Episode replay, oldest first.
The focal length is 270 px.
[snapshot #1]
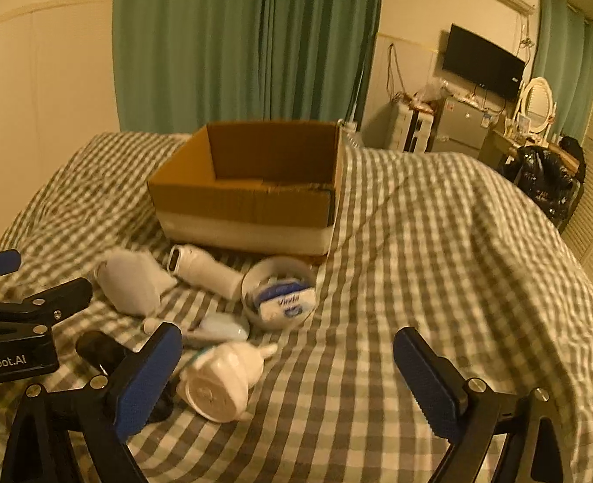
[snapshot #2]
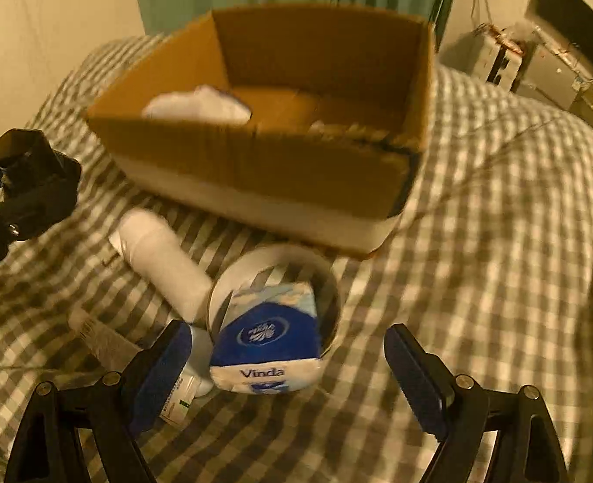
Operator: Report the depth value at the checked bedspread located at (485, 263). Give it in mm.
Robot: 140 millimetres.
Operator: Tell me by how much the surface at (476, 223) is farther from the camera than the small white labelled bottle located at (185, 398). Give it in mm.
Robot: 39 millimetres.
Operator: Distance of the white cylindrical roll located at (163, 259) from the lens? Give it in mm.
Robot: 166 millimetres.
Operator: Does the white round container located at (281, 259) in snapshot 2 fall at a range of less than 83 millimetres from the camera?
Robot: No.
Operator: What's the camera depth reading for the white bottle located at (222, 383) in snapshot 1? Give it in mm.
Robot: 135 millimetres.
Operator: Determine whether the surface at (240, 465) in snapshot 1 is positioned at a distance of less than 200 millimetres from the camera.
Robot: Yes.
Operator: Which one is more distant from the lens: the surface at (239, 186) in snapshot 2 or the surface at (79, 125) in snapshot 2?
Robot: The surface at (79, 125) in snapshot 2.
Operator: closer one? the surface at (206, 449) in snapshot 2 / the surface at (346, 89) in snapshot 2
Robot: The surface at (206, 449) in snapshot 2.
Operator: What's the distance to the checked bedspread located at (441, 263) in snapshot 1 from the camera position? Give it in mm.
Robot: 267 millimetres.
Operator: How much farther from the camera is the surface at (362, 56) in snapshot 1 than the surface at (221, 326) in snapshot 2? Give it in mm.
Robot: 1623 millimetres.
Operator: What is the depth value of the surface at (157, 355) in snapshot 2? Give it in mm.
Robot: 76 millimetres.
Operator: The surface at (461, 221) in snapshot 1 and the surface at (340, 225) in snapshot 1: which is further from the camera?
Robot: The surface at (340, 225) in snapshot 1.
